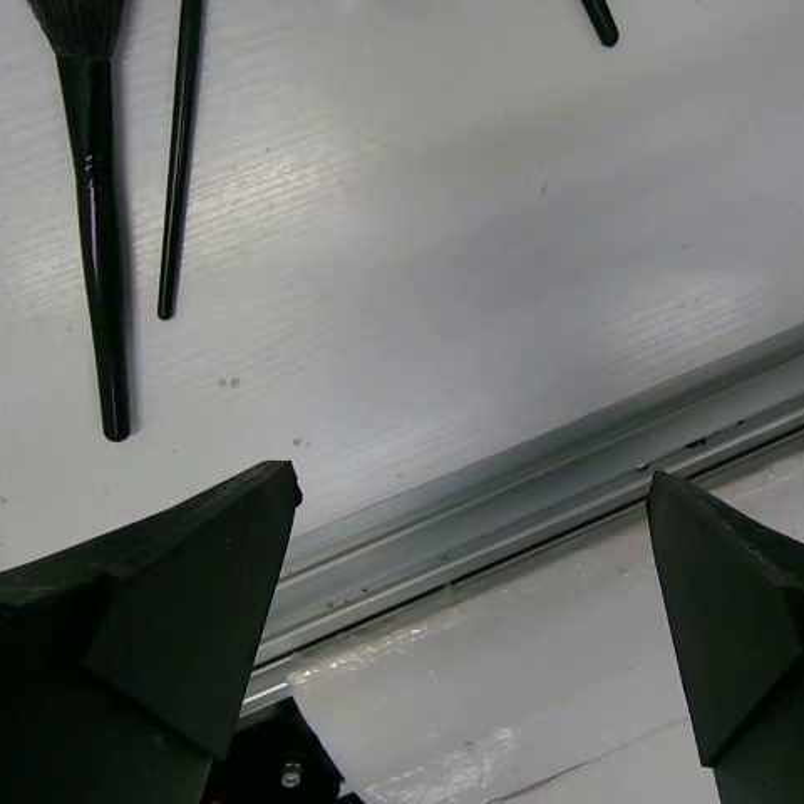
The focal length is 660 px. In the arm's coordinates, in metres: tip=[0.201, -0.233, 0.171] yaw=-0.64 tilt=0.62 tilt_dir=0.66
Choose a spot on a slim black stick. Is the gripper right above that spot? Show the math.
Slim black stick: at (190, 32)
Spot straight below the gripper: (416, 345)
Error right in the image ≈ -0.082 m
Error up in the image ≈ 0.125 m
Image right, in the arm's axes = (cos(yaw), sin(yaw)) = (cos(-0.64), sin(-0.64)) = (0.802, -0.597)
Image up, in the arm's axes = (-sin(yaw), cos(yaw)) = (0.597, 0.802)
Move = error right × image right + error up × image up = -0.082 × (0.802, -0.597) + 0.125 × (0.597, 0.802) = (0.009, 0.149) m
New position = tip + move = (0.201, -0.233) + (0.009, 0.149) = (0.210, -0.084) m
Distance to move = √(0.009² + 0.149²) = 0.149 m
Lined up (within 0.02 m)? 0.149 ≥ 0.02, so no
